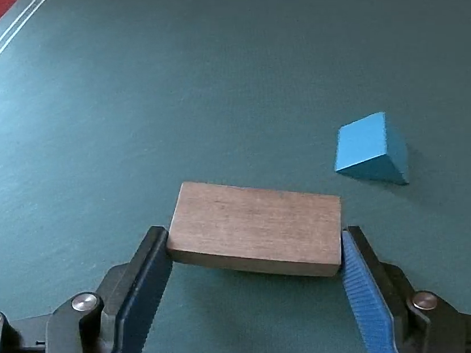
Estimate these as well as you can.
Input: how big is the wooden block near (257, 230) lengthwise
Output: 5.7 centimetres
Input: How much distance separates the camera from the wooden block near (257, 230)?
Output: 11.2 centimetres
